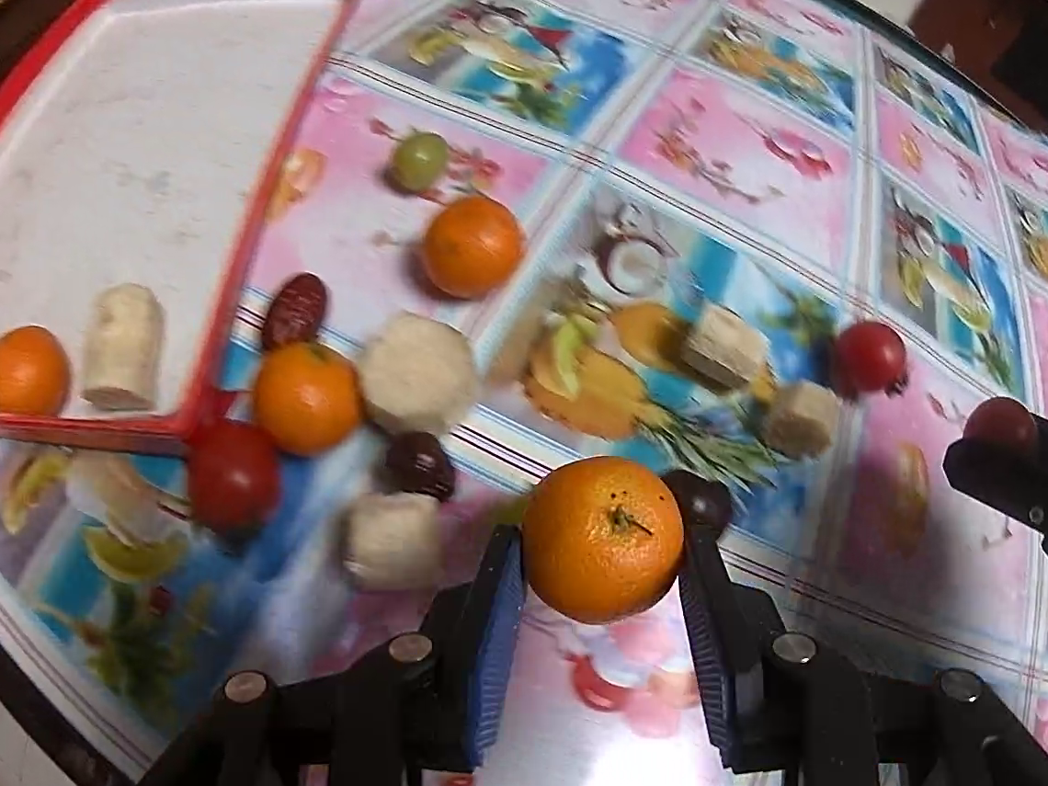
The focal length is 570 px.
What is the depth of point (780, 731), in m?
0.07
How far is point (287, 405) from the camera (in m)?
0.14
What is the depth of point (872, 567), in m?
0.19
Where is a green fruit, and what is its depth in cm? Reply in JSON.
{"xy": [422, 155], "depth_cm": 19.8}
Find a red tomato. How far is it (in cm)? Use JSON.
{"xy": [233, 467], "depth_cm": 12.6}
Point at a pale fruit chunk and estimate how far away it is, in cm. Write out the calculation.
Pixel: (416, 371)
Edge pixels: (377, 423), (459, 331)
Span in pixels = √((459 - 377)² + (423 - 331)²) = 123 px
Physical span ≈ 3.5 cm
Distance from the camera = focal length × physical span / span in pixels = 570 × 3.5 / 123 = 16.2 cm
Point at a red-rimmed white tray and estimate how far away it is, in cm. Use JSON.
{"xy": [176, 131], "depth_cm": 18.4}
